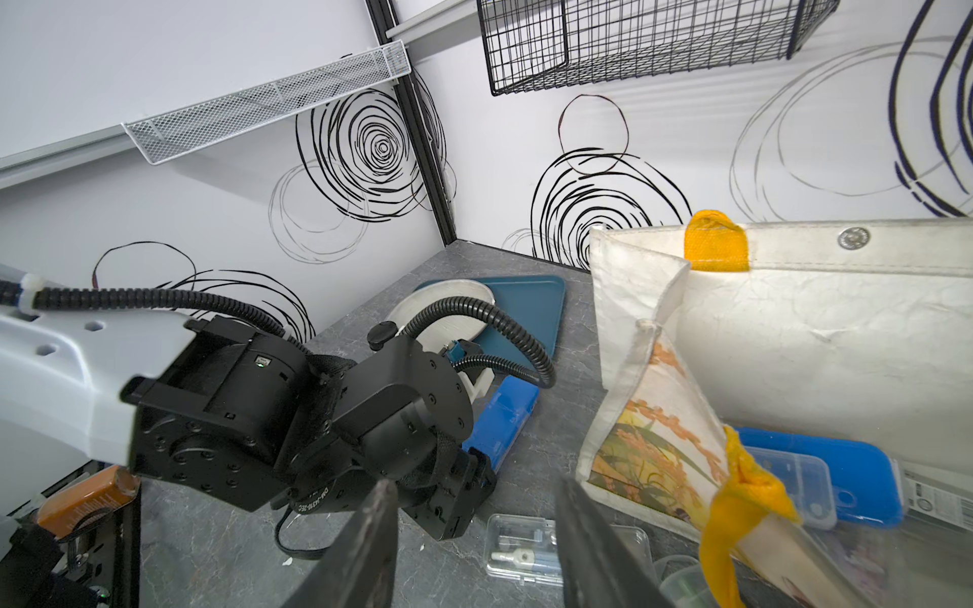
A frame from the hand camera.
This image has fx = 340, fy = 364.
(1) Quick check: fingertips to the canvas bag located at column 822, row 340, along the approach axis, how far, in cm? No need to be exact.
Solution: Approximately 13 cm
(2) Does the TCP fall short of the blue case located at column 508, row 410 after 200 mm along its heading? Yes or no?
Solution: Yes
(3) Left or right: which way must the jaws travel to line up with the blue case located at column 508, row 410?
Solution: Right
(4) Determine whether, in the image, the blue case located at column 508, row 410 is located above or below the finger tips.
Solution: Above
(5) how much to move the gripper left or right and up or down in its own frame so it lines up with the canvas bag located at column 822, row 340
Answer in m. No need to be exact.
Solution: 0.23 m right / 0.04 m down
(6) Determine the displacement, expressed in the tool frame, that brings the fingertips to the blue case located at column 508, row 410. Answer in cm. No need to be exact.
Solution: 4 cm right / 20 cm down / 24 cm forward
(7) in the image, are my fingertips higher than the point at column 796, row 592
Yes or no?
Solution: Yes
